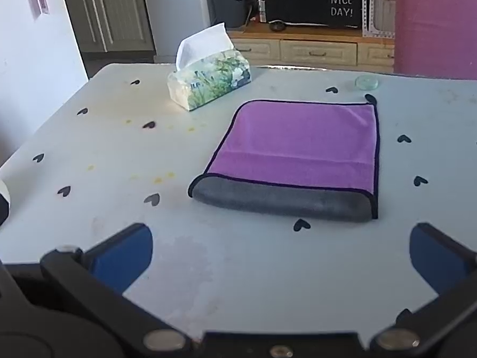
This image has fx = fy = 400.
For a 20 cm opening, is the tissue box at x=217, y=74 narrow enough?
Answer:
Yes.
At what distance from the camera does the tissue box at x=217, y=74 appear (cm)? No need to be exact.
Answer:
85
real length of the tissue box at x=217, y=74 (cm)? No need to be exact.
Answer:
19
